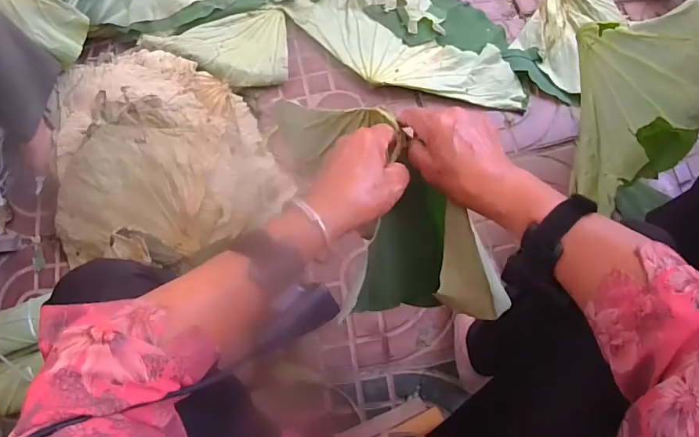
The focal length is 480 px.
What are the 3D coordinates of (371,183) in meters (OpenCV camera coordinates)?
(0.017, -0.026, 0.372)

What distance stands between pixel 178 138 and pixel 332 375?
45.9cm

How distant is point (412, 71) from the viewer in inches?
33.68

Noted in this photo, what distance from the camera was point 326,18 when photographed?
2.992 feet

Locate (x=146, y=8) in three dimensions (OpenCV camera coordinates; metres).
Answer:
(-0.418, -0.438, 0.878)

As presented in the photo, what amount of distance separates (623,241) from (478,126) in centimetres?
15.8

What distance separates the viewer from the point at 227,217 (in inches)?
29.62

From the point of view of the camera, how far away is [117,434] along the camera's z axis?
0.784 ft

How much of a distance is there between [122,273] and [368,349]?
0.476 metres

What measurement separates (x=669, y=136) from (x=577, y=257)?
498 millimetres

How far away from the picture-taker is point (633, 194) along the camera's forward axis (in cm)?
78.1

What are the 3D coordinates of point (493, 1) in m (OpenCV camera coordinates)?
(0.331, -0.445, 0.936)

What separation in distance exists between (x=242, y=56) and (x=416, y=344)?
0.592 metres

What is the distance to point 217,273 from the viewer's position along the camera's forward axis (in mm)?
315

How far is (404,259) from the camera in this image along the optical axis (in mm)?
459

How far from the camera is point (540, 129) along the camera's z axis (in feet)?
2.766

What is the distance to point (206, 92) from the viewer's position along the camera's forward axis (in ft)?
2.601
